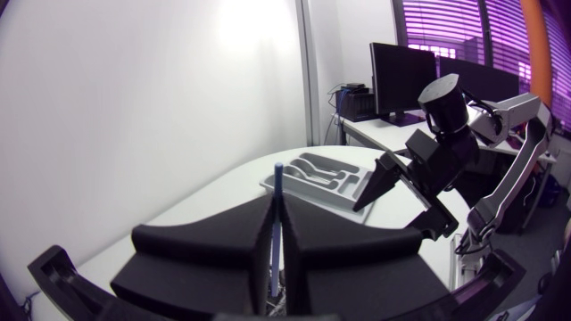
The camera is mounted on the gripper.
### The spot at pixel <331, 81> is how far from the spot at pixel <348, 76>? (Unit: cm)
Best guess: 41.0 cm.

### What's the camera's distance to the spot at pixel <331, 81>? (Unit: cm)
Close to 180.2 cm.

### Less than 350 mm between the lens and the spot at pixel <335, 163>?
No.

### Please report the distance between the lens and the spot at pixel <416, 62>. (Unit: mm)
Around 1082 mm.

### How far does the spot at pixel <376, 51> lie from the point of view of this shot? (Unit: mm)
Its depth is about 1016 mm.

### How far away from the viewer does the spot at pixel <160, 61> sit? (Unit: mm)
Roughly 565 mm from the viewpoint.

